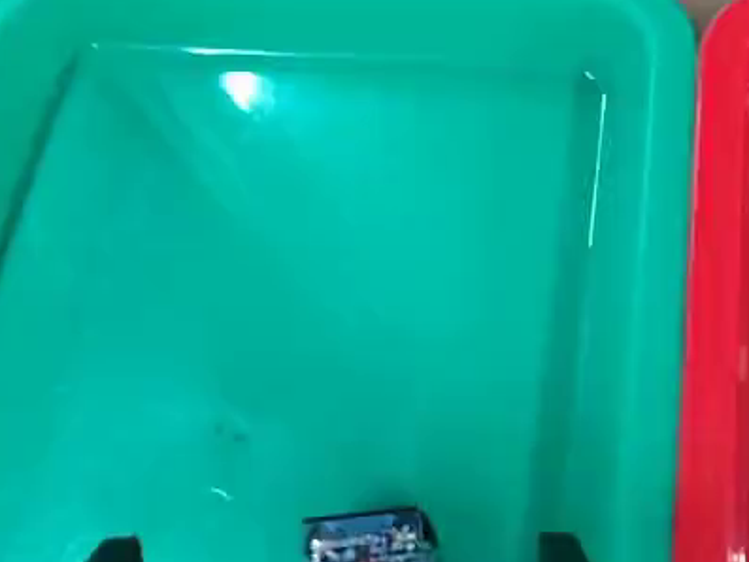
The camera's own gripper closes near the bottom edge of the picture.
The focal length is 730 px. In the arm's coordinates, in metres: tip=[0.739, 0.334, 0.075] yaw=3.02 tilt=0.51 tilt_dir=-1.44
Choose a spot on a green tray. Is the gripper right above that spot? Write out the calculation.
Green tray: at (261, 242)
Where the gripper would land: (375, 554)
Gap right in the picture ~ -0.045 m
Gap up in the picture ~ 0.105 m
Picture right, in the arm's axes = (cos(yaw), sin(yaw)) = (cos(3.02), sin(3.02)) = (-0.993, 0.121)
Picture up, in the arm's axes = (-sin(yaw), cos(yaw)) = (-0.121, -0.993)
Move = gap right * picture right + gap up * picture up = -0.045 * (-0.993, 0.121) + 0.105 * (-0.121, -0.993) = (0.032, -0.110) m
Goal = tip + move = (0.739, 0.334) + (0.032, -0.110) = (0.771, 0.224) m
Distance to move = sqrt(0.032**2 + (-0.110)**2) = 0.115 m
Lined up (within 0.02 m)? 0.115 >= 0.02, so no
